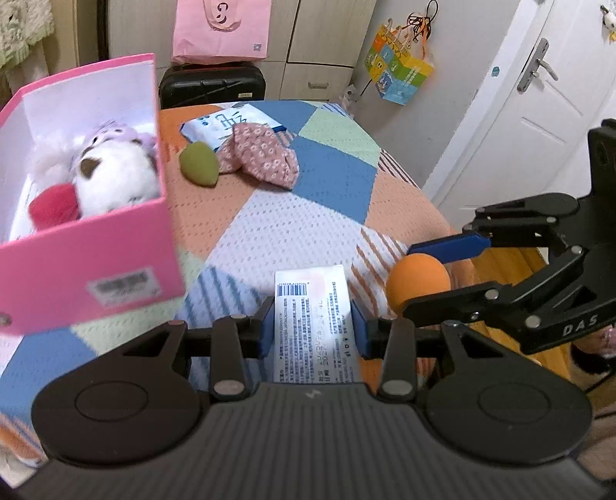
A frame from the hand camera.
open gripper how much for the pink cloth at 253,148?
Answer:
53 millimetres
